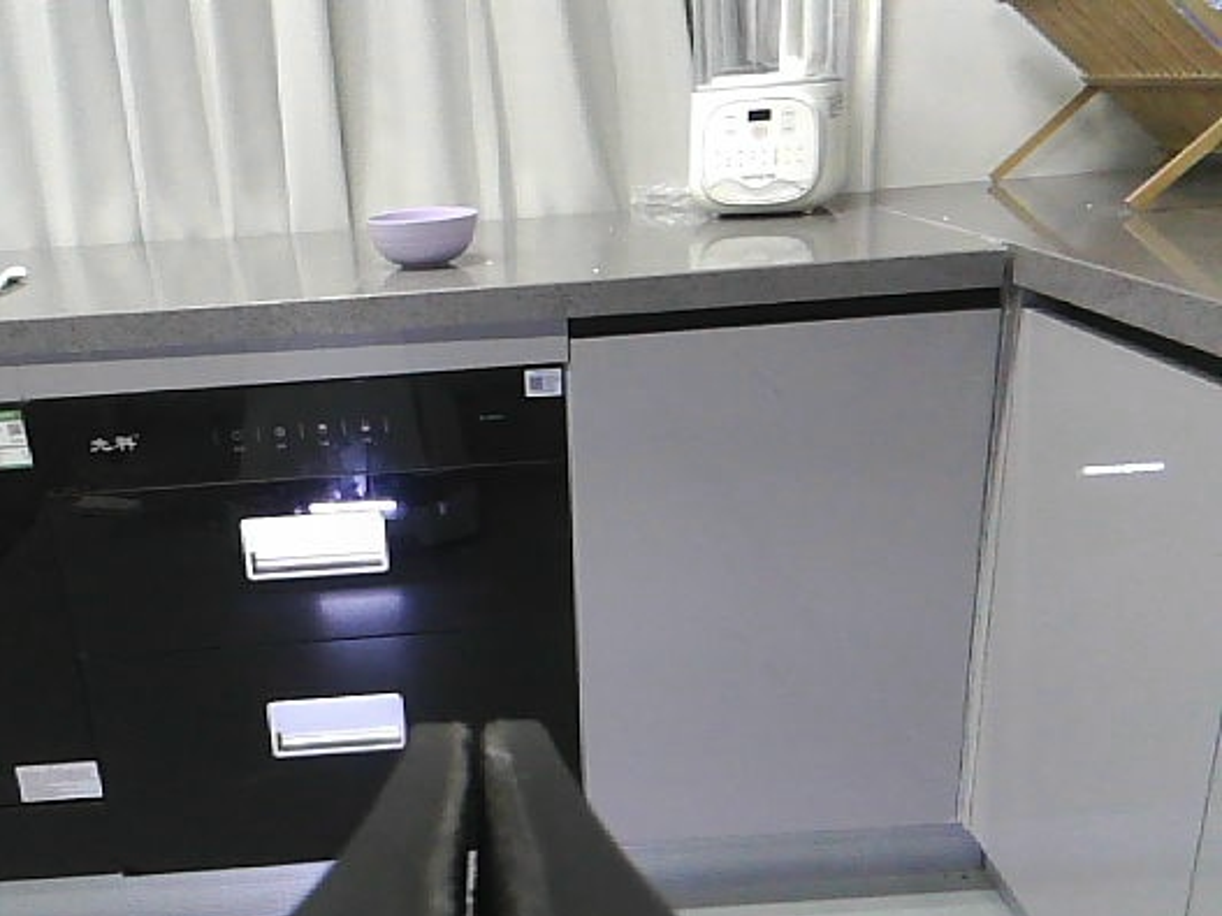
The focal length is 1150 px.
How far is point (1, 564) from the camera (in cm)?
132.3
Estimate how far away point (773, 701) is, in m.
1.40
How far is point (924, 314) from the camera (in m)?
1.22
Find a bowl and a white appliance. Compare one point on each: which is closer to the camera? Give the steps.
Bowl: pixel (416, 237), depth ≈ 130.4 cm
White appliance: pixel (770, 56), depth ≈ 155.2 cm
Comparison: 130.4 < 155.2
Answer: bowl
